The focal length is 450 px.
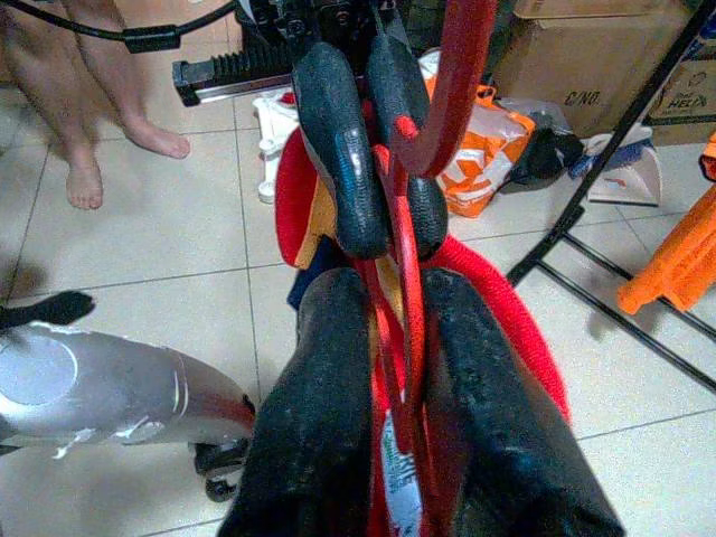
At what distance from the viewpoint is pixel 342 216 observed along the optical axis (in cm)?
10.5

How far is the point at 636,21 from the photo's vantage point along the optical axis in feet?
3.685

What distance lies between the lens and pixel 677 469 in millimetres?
876

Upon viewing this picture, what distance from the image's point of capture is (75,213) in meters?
1.195

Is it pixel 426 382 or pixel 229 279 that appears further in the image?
pixel 229 279

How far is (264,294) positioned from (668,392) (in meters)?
0.907

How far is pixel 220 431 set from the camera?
539mm

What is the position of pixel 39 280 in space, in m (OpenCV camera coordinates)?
(-0.753, 0.036, 1.067)

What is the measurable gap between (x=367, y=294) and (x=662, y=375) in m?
1.128

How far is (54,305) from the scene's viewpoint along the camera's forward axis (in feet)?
3.317

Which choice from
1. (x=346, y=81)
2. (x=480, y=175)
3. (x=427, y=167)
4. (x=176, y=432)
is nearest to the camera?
(x=427, y=167)

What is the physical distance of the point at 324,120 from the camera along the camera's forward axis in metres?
0.114

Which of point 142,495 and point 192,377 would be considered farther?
point 142,495

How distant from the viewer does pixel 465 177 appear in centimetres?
107.9

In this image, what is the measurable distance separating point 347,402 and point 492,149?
3.388 ft

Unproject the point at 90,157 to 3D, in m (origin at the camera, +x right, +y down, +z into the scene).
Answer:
(-0.724, -0.292, 1.219)

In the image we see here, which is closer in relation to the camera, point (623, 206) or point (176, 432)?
point (176, 432)

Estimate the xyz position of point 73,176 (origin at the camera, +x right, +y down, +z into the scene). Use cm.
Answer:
(-75.4, -23.5, 119.4)

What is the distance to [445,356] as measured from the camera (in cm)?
6.7

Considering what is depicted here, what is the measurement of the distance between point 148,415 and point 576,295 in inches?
38.52

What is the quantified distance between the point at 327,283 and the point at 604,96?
1.427 metres

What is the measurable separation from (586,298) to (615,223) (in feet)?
0.893

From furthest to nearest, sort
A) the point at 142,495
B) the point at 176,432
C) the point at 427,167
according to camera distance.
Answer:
the point at 142,495
the point at 176,432
the point at 427,167
